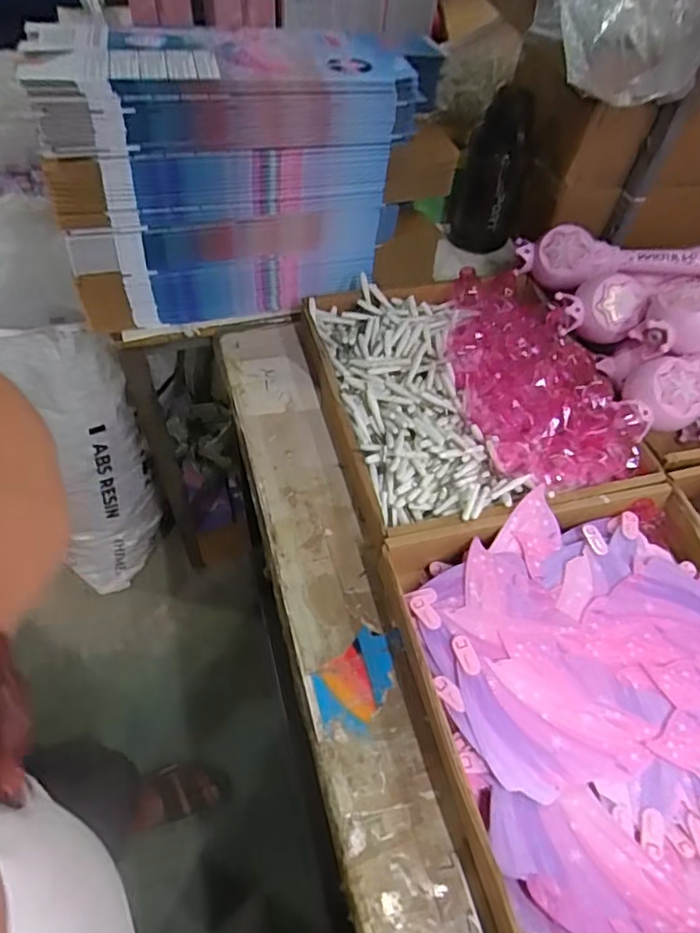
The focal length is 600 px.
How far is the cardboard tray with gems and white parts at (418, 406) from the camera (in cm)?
73.7
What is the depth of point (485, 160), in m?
0.872
